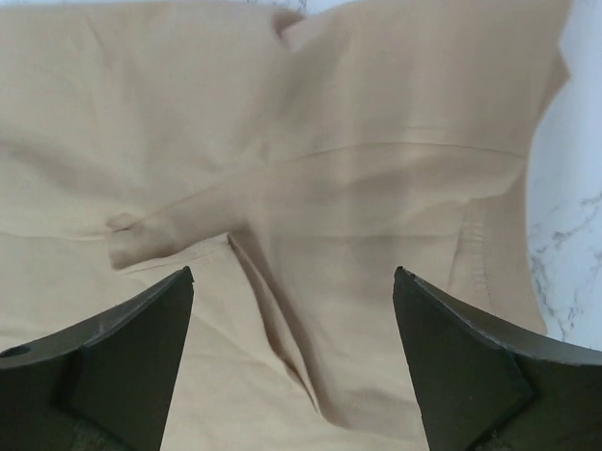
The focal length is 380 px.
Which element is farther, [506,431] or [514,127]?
[514,127]

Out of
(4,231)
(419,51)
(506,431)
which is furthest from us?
(4,231)

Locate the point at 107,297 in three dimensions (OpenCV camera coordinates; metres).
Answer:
(-0.121, 0.045, 0.234)

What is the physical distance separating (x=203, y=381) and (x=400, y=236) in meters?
0.152

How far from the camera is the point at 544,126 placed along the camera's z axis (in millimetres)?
213

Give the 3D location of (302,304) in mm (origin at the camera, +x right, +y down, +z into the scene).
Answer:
(1, 48, 229)

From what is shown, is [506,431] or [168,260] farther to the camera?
[168,260]

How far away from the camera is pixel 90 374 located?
76 millimetres

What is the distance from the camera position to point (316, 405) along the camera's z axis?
234 mm

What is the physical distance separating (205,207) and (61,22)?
138 millimetres

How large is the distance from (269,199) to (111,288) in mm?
114

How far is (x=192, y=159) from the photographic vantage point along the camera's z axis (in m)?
0.224

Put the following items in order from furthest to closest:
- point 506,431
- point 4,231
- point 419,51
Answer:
point 4,231
point 419,51
point 506,431

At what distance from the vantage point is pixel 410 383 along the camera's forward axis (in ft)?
0.757

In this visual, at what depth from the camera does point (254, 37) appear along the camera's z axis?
0.708 ft

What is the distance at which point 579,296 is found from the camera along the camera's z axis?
221 millimetres

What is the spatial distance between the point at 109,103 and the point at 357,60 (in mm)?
148

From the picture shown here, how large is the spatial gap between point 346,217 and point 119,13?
17.9 centimetres

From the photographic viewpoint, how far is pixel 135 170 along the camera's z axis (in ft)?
0.741

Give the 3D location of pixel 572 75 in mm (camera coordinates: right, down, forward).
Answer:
(151, -84, 210)

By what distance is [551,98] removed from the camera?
0.694 feet

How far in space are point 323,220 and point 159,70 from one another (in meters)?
0.131

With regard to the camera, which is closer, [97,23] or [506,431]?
[506,431]
